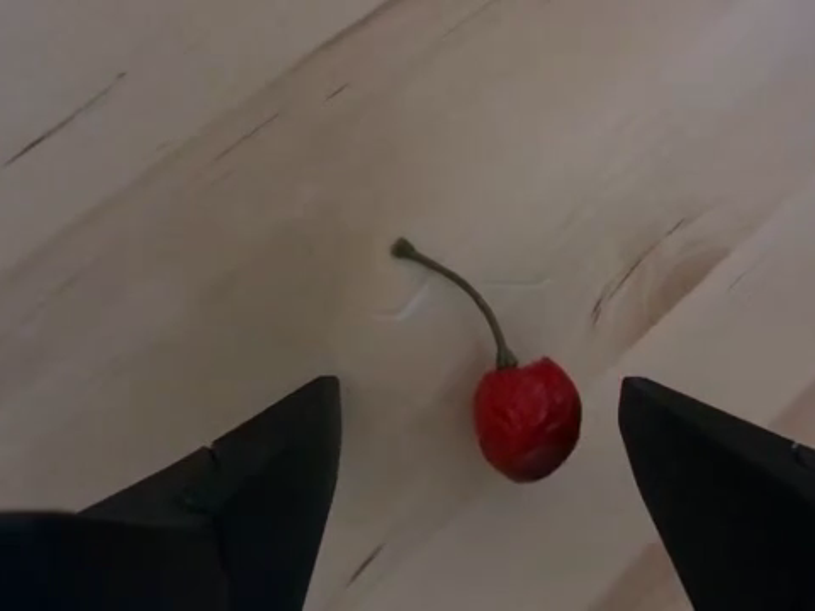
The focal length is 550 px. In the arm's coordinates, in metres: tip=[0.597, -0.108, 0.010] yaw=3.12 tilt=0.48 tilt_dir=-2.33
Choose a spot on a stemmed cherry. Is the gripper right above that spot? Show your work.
Stemmed cherry: pixel (528, 416)
Where the gripper would land: (482, 406)
Error right in the image: about 0.004 m
Error up in the image: about 0.000 m
Image right, in the arm's axes = (cos(yaw), sin(yaw)) = (cos(3.12), sin(3.12)) = (-1.000, 0.022)
Image up, in the arm's axes = (-sin(yaw), cos(yaw)) = (-0.022, -1.000)
Move = error right * image right + error up * image up = 0.004 * (-1.000, 0.022) + 0.000 * (-0.022, -1.000) = (-0.004, 0.000) m
Goal = tip + move = (0.597, -0.108) + (-0.004, 0.000) = (0.593, -0.108) m
Length of the move = sqrt((-0.004)^2 + 0.000^2) = 0.004 m
Lined up (within 0.02 m)? 0.004 < 0.02, so yes
